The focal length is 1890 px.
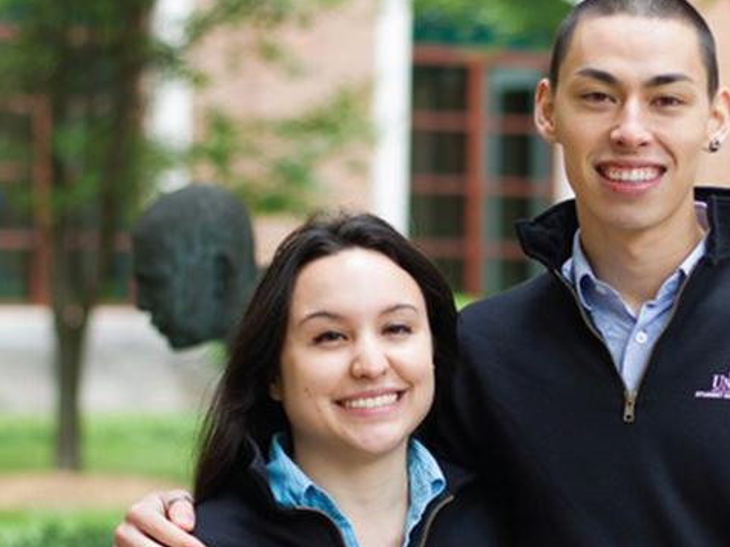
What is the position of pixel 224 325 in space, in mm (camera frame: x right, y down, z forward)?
(-415, 155, 5634)

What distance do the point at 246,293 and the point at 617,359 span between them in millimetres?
3028

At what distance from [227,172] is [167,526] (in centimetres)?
945

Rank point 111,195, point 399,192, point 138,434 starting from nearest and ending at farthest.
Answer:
point 111,195, point 138,434, point 399,192

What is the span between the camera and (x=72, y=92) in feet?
39.2

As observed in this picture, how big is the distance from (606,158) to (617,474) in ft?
1.48

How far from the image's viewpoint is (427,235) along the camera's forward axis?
18.6 meters

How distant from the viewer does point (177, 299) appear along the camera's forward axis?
18.2ft

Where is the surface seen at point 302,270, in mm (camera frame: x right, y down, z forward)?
(-87, -4, 2649)

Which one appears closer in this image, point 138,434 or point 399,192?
point 138,434

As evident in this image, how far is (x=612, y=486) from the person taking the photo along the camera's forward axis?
8.66 ft

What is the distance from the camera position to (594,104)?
2.72m

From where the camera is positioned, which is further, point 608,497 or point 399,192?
point 399,192

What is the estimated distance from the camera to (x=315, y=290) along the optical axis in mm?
2616

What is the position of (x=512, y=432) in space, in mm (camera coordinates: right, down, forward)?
(215, 232, 2740)

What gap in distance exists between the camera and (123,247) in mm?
16852

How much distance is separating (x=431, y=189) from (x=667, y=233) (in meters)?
16.0

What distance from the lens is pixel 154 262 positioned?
565 cm

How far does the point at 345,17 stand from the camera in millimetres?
17754

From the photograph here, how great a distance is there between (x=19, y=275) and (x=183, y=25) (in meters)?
5.72

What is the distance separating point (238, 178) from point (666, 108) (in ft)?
31.2

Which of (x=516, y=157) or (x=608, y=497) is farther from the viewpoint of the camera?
(x=516, y=157)

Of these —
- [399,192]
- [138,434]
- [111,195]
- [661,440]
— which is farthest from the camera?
[399,192]
